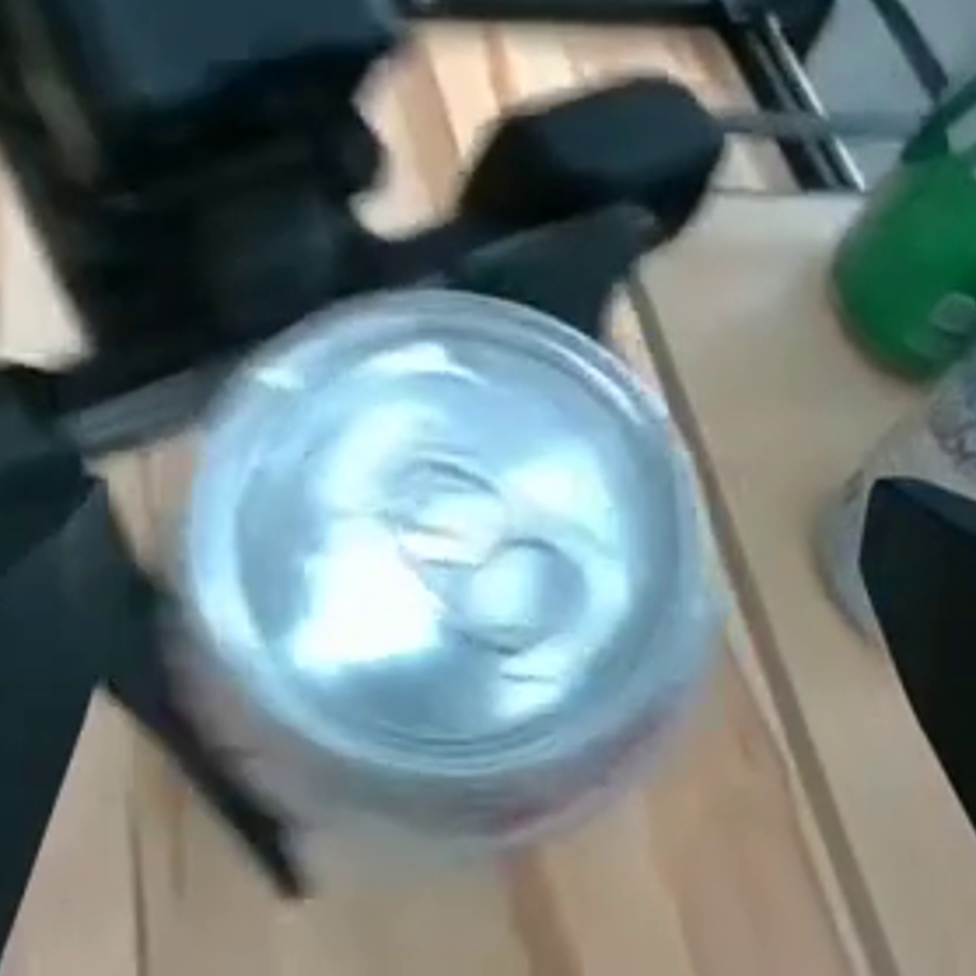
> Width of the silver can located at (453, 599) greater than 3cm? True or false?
true
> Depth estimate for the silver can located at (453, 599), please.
About 12.2cm from the camera.
